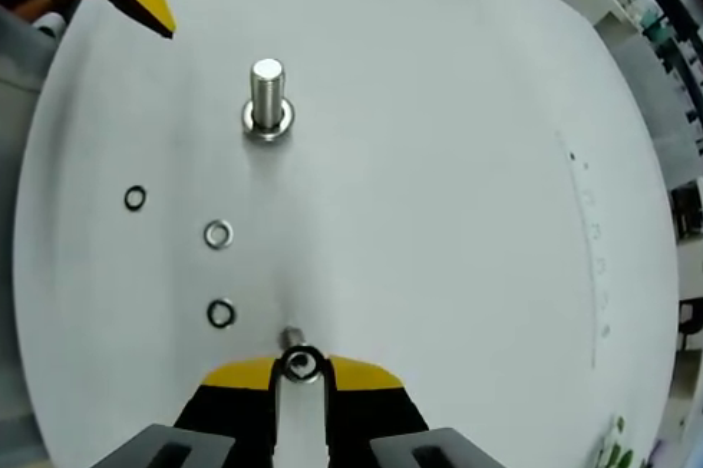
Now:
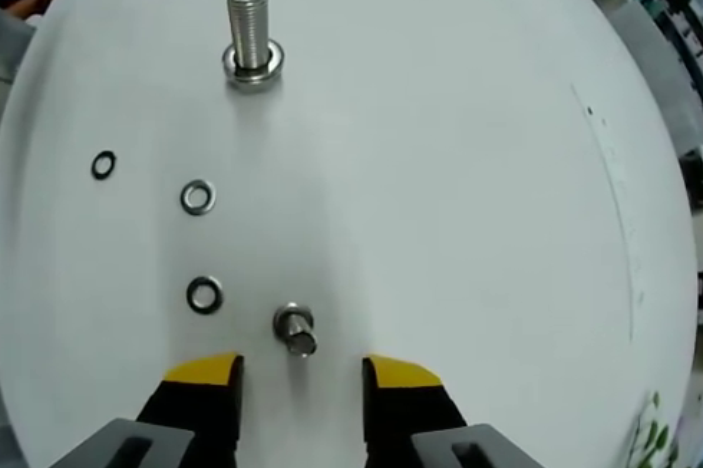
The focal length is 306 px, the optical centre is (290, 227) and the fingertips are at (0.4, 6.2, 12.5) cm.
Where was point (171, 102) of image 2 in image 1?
[195, 146]
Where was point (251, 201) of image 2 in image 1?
[263, 239]
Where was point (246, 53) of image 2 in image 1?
[262, 115]
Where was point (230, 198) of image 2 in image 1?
[245, 236]
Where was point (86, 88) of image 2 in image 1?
[115, 120]
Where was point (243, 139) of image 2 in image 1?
[257, 187]
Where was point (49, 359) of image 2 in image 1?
[80, 363]
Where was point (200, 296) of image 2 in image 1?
[218, 314]
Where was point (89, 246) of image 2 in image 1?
[122, 267]
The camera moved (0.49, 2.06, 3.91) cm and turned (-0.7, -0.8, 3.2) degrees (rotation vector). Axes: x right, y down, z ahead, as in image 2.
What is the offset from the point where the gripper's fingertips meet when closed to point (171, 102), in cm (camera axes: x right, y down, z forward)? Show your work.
Same point in image 1: (195, 146)
Lens distortion: too large to triangulate
Depth: about 16.7 cm
Right of the camera: about -7.3 cm
Down from the camera: about -7.7 cm
From the fingertips = (right, down, depth) - fingertips = (-7.3, -7.7, 16.7) - (0.4, 6.2, 12.5) = (-7.7, -13.9, 4.2) cm
Would closing now pinch that exact spot? no
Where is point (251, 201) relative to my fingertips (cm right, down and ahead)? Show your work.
Same point in image 1: (263, 239)
Lens distortion: small
With the camera's turn undone = (263, 239) rotated by (0.7, 0.8, -3.2) degrees = (268, 237)
Parallax in y = 237 - 201 = 36 px
Pixels from centre = 237 - 227 = 10 px
Depth = (focal length * move down - pixels from centre * move ahead) / parallax = (306 * 2.06 - 10 * 3.91) / 36 = (630.36 - 39.1) / 36 = 591.26 / 36 = 16.4 cm
Right of the camera = (x - centre x) * depth / focal length = (251 - 290) * 16.4 / 306 = -2.1 cm
Down from the camera = (y - centre y) * depth / focal length = (201 - 227) * 16.4 / 306 = -1.4 cm
From the fingertips = (right, down, depth) - fingertips = (-2.1, -1.4, 16.4) - (0.4, 6.2, 12.5) = (-2.5, -7.6, 3.9) cm
Would closing now pinch that exact spot? no
